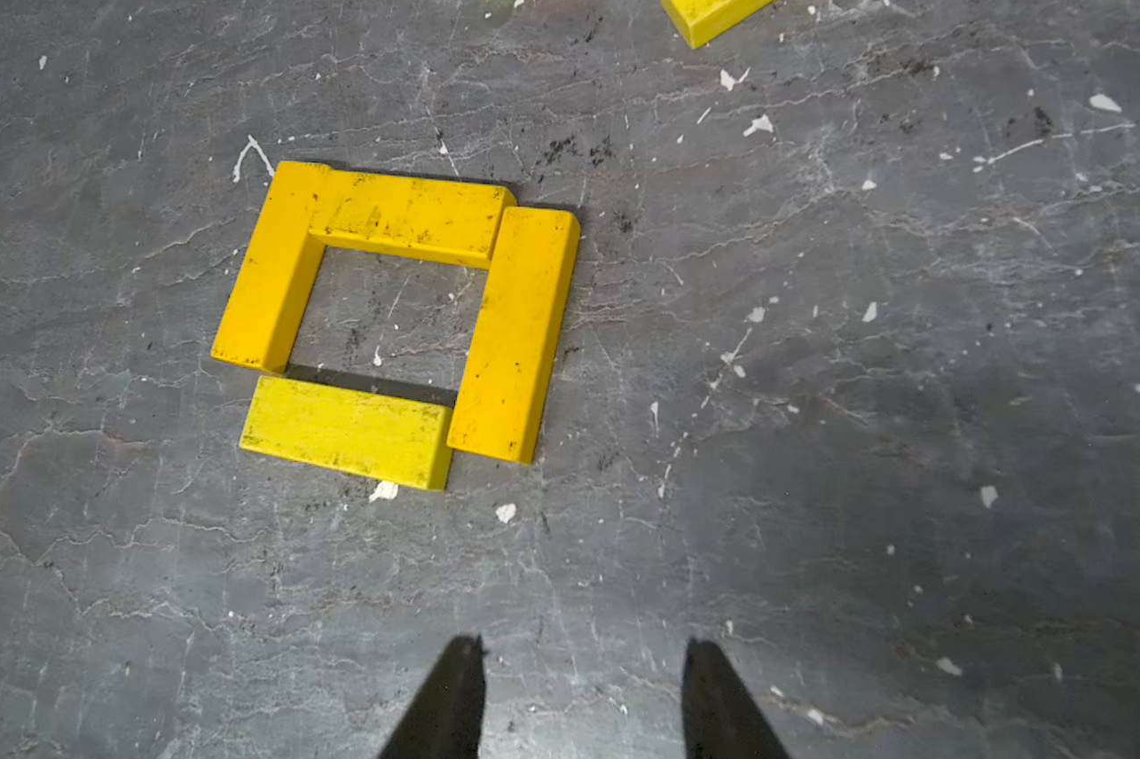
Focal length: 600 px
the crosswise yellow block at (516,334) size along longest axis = 8.8 centimetres.
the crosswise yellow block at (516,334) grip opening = 3.3 centimetres.
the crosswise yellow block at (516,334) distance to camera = 21.9 centimetres.
